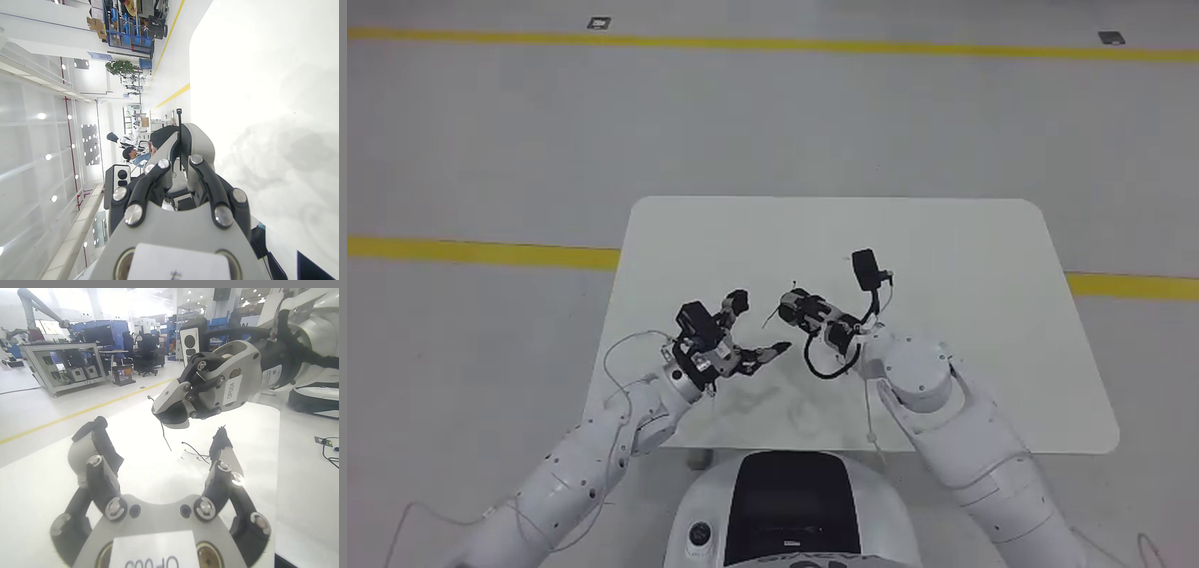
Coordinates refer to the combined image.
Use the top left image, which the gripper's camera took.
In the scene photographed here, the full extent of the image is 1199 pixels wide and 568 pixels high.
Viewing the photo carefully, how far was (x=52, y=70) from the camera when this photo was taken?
4631mm

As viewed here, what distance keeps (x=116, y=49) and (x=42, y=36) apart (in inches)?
80.15

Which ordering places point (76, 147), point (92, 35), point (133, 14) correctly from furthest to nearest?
1. point (76, 147)
2. point (92, 35)
3. point (133, 14)

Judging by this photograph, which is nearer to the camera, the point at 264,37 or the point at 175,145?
the point at 175,145

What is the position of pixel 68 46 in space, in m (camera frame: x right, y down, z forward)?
(-3.626, -2.775, 3.851)

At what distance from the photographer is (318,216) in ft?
0.550

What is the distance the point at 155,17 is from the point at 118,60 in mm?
2613

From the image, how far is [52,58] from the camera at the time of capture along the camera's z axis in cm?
466.5

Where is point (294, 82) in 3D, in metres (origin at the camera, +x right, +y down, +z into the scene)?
(0.181, -0.077, 0.186)

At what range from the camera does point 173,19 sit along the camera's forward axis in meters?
2.538

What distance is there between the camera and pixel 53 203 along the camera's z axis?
14.495 ft

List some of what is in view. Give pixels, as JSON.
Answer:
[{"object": "zip tie", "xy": [180, 120]}]

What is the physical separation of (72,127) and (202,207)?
7842mm

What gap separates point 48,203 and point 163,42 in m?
6.687

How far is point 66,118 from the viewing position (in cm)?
560.9

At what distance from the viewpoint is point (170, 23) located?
2768 mm

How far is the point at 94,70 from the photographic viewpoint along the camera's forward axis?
5936mm

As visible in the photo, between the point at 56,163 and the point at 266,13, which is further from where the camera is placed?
the point at 56,163
